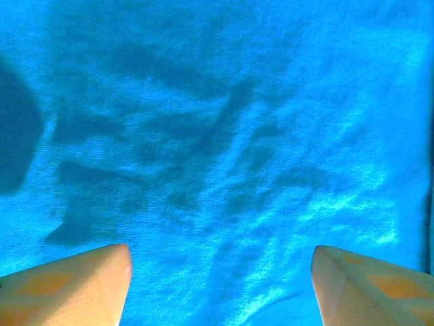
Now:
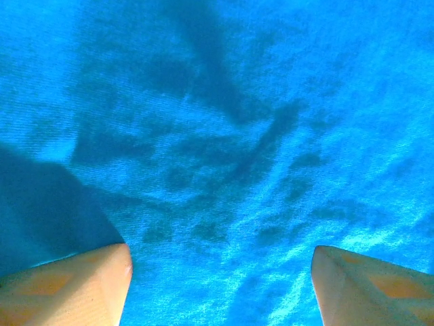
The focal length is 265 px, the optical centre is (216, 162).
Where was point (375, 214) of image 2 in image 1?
[336, 179]
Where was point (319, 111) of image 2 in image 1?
[271, 86]
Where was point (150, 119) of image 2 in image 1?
[118, 100]
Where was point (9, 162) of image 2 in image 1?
out of view
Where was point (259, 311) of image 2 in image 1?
[235, 275]
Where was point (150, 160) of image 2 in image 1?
[122, 137]
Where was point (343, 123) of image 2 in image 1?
[295, 95]
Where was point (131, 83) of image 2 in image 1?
[100, 69]
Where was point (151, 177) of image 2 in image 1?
[124, 152]
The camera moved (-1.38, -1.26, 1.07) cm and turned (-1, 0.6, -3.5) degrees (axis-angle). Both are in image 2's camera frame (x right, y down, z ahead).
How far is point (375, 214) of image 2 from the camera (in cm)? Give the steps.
Match in image 1: (336, 179)
Lens distortion: small
Without the rotation = (336, 179) rotated by (1, -0.6, 3.5) degrees = (331, 181)
Parallax in x = 331 − 375 = -44 px
Pixels from centre = 331 − 216 = 115 px
Depth = (focal length × move right − pixels from centre × move ahead) ÷ parallax = (265 × (-1.38) − 115 × 1.07) ÷ (-44) = (-365.7 − 123.05) ÷ (-44) = -488.75 ÷ (-44) = 11.1 cm
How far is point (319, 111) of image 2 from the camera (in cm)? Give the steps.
Match in image 1: (271, 86)
Lens distortion: small
Without the rotation = (271, 86) rotated by (1, -0.6, 3.5) degrees = (273, 85)
Parallax in x = 273 − 319 = -46 px
Pixels from centre = 273 − 216 = 57 px
Depth = (focal length × move right − pixels from centre × move ahead) ÷ parallax = (265 × (-1.38) − 57 × 1.07) ÷ (-46) = (-365.7 − 60.99) ÷ (-46) = -426.69 ÷ (-46) = 9.3 cm
